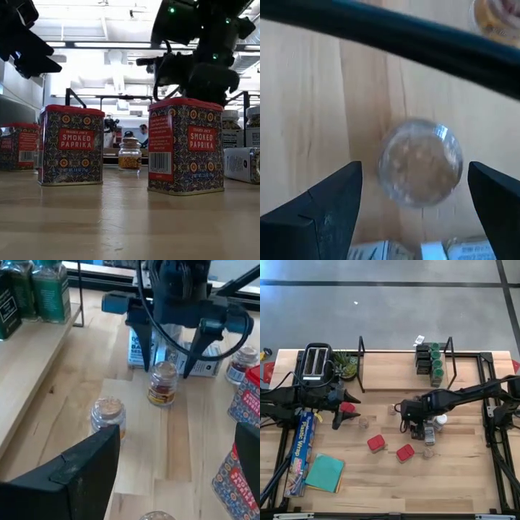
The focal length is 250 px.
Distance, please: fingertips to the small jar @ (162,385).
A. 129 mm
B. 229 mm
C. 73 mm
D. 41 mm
B
